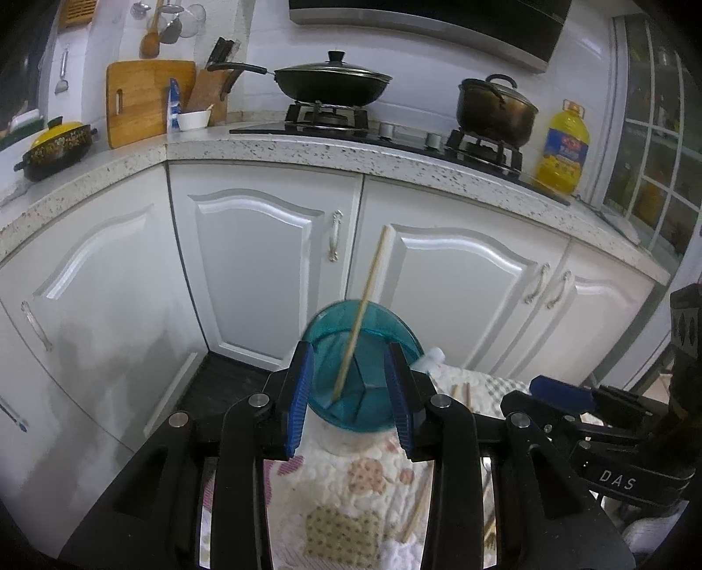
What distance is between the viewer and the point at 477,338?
1.983ft

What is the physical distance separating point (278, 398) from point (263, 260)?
0.531m

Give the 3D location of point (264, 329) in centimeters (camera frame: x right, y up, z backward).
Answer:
(-23.1, -11.8, -72.3)

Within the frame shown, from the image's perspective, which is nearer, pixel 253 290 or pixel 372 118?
pixel 253 290

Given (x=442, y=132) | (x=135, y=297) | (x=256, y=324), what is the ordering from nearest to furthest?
(x=135, y=297) → (x=256, y=324) → (x=442, y=132)

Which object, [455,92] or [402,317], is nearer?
[402,317]

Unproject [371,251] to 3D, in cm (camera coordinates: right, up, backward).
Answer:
(4.6, 6.9, -52.1)

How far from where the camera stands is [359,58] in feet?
2.303

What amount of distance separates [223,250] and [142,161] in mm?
287

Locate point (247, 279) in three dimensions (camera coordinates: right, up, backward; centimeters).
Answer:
(-24.3, 1.8, -62.5)

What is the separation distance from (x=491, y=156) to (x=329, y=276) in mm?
520

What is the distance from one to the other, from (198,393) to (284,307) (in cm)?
46.0

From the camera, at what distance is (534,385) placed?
16.1cm

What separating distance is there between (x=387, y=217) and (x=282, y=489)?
17.60 inches

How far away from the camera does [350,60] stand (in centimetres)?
71.0

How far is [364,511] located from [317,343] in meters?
0.191

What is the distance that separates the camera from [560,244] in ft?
1.385

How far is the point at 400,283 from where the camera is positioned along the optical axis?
0.553 m

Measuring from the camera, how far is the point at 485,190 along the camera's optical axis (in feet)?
1.261

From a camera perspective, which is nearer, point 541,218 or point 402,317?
point 541,218

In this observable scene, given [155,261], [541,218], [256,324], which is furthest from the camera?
[256,324]

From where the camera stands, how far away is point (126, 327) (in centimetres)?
45.1

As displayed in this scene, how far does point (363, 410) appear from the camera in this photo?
22.5cm
